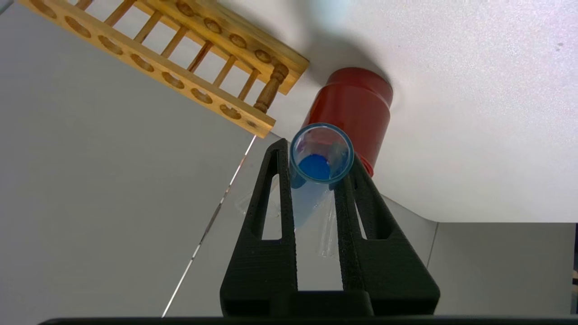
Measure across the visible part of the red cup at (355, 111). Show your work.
Physical size ≈ 7.3 cm
Endpoints: (322, 88), (385, 132)
Size in pixels = √((385 - 322)² + (132 - 88)²) = 77 px
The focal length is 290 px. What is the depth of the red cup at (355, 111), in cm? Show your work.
Distance from the camera = focal length × physical size / size in pixels = 290 × 7.3 / 77 = 27.5 cm
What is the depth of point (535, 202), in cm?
36.2
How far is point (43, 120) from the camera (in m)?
0.397
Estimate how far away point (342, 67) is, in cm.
28.8
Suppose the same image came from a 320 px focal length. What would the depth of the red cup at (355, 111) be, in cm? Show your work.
Distance from the camera = focal length × physical size / size in pixels = 320 × 7.3 / 77 = 30.3 cm
